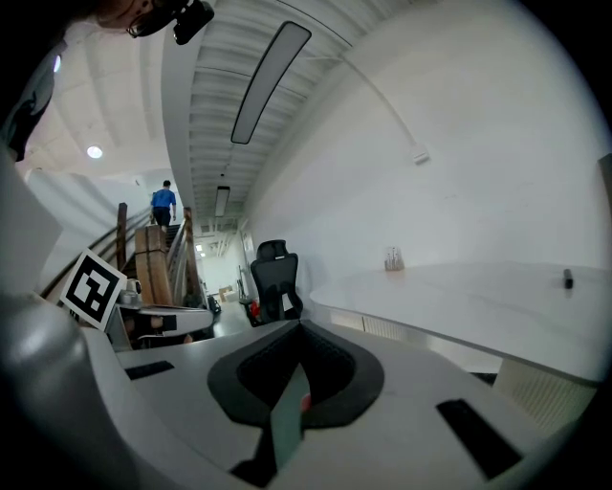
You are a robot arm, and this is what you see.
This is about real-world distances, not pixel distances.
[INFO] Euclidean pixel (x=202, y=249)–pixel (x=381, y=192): 15.7 ft
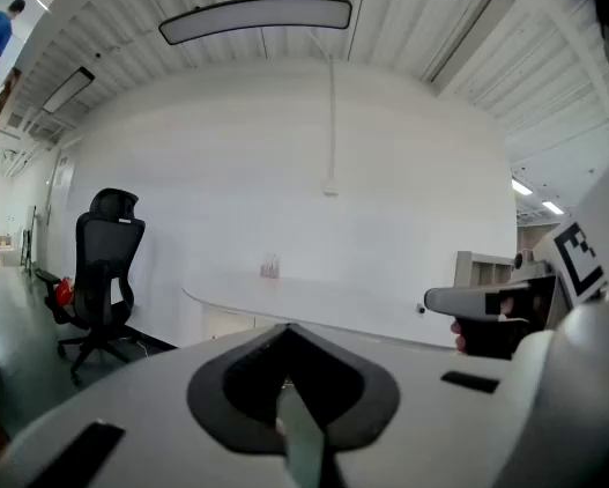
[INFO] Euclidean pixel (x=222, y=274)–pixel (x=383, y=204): 3.6 ft
